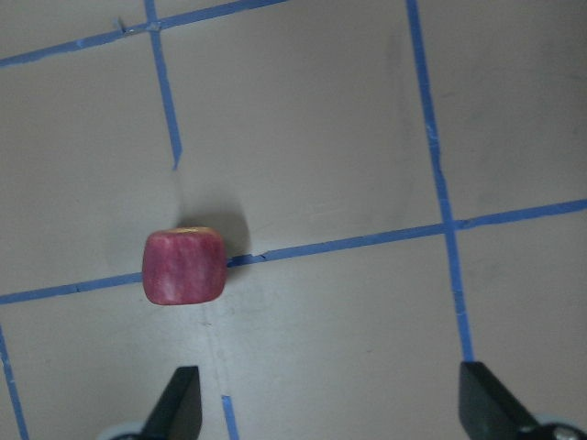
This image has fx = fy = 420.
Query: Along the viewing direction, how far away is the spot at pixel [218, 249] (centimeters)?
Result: 38.0 cm
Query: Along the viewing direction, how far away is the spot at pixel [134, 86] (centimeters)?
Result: 41.4 cm
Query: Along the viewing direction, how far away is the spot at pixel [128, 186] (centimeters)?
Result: 42.5 cm
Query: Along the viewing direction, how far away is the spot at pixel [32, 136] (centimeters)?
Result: 43.0 cm
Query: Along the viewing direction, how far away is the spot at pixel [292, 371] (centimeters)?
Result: 42.9 cm
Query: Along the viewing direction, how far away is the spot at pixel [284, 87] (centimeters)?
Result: 40.0 cm
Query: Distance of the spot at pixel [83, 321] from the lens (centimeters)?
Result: 44.6 cm
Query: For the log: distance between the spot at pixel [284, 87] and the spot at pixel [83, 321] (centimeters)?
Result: 31.8 cm
